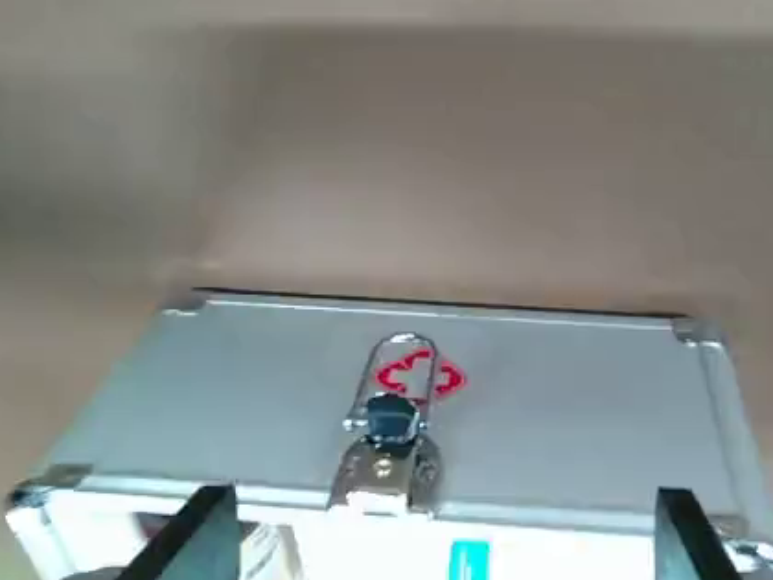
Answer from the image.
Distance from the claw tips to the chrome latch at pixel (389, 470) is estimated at 0.071 m.
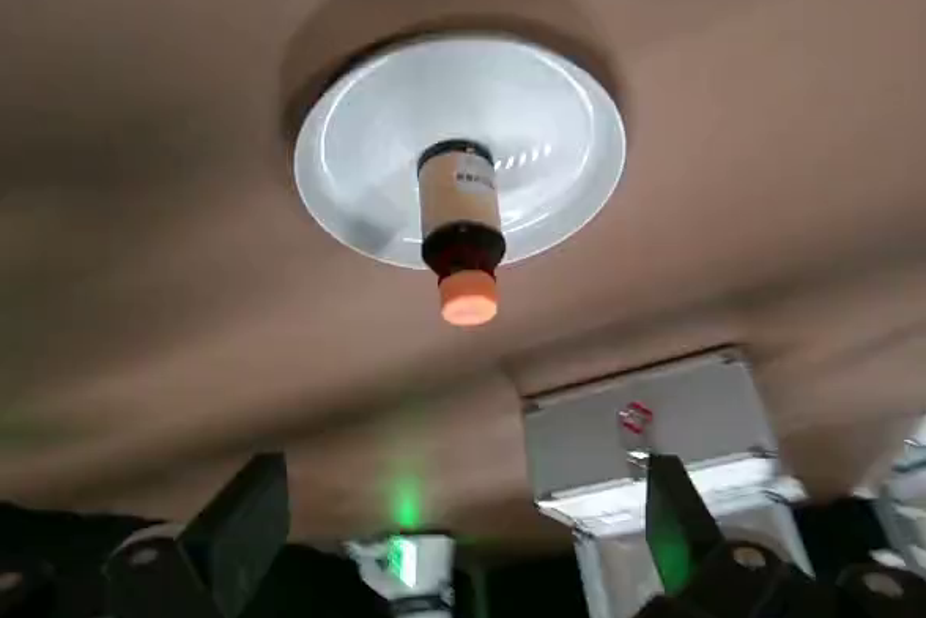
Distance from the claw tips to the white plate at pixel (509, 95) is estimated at 0.213 m.
